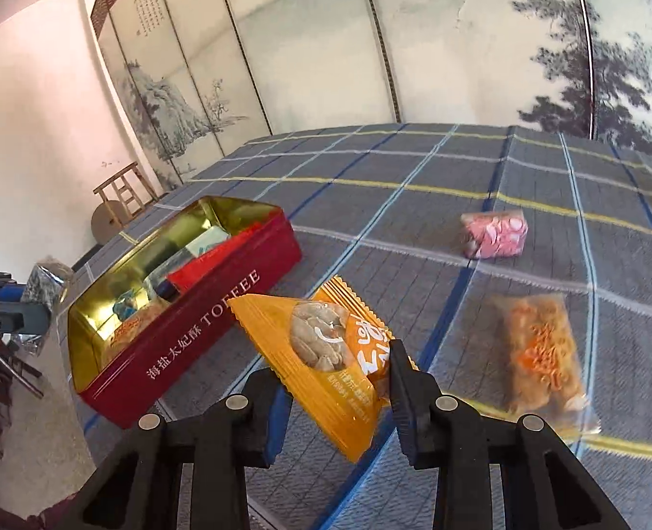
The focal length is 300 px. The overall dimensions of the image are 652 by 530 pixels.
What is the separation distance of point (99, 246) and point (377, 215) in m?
3.217

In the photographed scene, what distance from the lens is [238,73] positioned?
890 millimetres

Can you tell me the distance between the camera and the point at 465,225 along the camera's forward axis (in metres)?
0.203

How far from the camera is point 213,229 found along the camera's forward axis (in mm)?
343

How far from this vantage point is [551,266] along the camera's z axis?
0.180m

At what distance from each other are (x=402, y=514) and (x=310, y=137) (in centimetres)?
68.4

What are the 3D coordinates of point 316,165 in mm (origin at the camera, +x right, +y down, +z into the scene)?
(-17, -162, 466)

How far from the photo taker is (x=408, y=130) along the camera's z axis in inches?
20.02

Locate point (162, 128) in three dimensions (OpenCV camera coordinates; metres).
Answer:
(-0.978, -0.807, 1.433)

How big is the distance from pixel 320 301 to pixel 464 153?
0.372m

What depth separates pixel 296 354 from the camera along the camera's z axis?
93mm

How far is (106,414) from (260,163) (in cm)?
52.6

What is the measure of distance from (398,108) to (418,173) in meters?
0.446

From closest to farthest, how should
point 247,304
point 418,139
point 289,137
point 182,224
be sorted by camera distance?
point 247,304
point 182,224
point 418,139
point 289,137

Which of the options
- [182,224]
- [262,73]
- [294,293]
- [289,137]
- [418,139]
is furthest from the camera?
[262,73]

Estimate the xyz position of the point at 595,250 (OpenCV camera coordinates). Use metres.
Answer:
(0.226, -0.013, 0.173)

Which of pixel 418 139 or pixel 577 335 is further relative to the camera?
pixel 418 139

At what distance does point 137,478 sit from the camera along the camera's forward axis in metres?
0.044

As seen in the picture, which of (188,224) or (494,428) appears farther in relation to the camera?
(188,224)

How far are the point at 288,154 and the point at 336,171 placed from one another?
19.5 centimetres

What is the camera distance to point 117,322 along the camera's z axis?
0.285 metres

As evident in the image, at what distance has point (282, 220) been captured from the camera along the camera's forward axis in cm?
24.9
